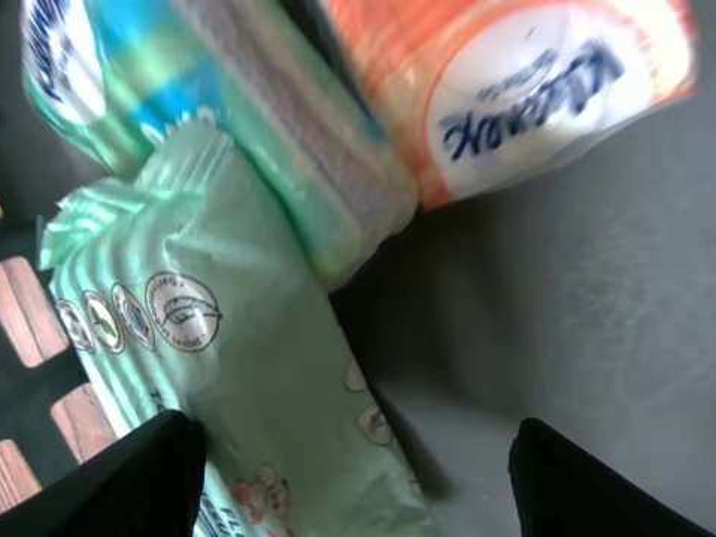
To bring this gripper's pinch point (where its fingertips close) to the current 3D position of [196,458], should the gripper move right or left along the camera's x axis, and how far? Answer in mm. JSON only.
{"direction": "left", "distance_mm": 30}

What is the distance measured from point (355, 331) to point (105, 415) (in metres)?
0.07

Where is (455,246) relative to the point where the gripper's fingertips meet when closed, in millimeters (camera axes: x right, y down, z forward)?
(25, -39, 19)

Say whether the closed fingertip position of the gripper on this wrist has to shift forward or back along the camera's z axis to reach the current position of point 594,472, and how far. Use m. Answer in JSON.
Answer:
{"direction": "back", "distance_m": 0.024}

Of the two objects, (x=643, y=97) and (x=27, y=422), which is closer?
(x=643, y=97)

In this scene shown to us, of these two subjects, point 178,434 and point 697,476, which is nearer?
point 178,434

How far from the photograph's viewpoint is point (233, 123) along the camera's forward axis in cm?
8.1

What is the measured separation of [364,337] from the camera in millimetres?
126

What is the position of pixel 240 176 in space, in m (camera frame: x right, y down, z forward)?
(-0.020, -0.015, 0.082)

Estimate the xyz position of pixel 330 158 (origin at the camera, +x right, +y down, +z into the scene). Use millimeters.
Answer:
(-5, -18, 82)

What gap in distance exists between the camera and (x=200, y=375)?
88 millimetres

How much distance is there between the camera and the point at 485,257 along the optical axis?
11.3 centimetres

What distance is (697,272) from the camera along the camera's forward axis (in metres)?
0.11

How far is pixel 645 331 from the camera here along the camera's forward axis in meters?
0.11

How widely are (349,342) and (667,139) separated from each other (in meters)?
0.09

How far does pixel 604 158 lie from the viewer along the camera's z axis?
0.10 metres

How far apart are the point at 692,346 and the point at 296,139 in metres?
0.10

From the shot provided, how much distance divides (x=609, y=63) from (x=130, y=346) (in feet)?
0.33

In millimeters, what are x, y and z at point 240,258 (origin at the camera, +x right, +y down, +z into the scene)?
(-20, -2, 84)

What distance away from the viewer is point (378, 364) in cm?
12.8

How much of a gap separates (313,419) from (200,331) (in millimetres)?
29

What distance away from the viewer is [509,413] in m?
0.12

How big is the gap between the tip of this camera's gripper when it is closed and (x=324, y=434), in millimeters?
5
